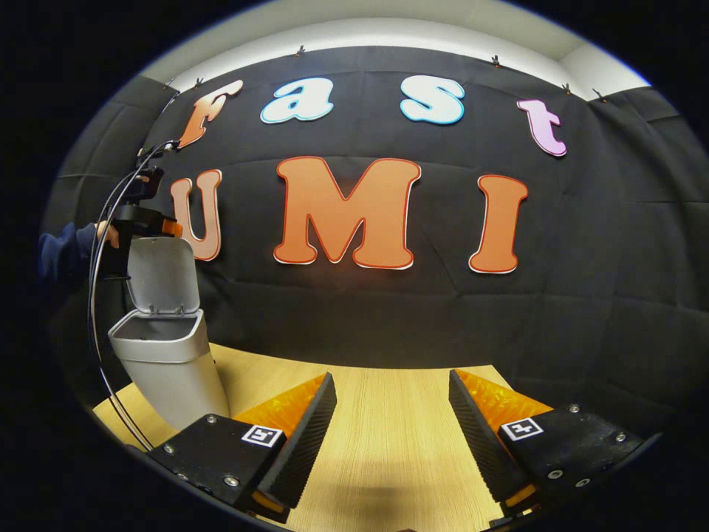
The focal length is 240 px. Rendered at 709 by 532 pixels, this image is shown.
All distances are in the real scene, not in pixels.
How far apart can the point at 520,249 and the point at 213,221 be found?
861 mm

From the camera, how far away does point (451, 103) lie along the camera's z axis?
0.469 metres

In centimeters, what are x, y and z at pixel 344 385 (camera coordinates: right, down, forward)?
(-3.7, 37.4, 58.0)

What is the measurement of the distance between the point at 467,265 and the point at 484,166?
304 mm

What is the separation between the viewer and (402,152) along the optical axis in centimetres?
51.0

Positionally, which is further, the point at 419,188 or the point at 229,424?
the point at 419,188

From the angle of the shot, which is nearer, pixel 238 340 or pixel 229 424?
pixel 229 424

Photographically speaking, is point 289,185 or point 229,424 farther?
point 289,185

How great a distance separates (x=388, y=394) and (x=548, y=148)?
0.946 m

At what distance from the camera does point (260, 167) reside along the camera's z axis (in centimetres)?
55.4

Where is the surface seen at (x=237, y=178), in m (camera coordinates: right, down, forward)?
(-0.337, -0.278, 0.567)

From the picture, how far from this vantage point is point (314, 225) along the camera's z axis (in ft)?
1.820

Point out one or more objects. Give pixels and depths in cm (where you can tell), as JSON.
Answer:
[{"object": "open bin", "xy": [164, 355]}, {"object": "tabletop", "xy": [382, 414], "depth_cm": 45.3}]

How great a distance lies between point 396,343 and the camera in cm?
62.7

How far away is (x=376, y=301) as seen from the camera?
59.2 centimetres

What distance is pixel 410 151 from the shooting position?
19.98 inches

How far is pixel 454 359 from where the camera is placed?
62.7cm

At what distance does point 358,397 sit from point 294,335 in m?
0.272
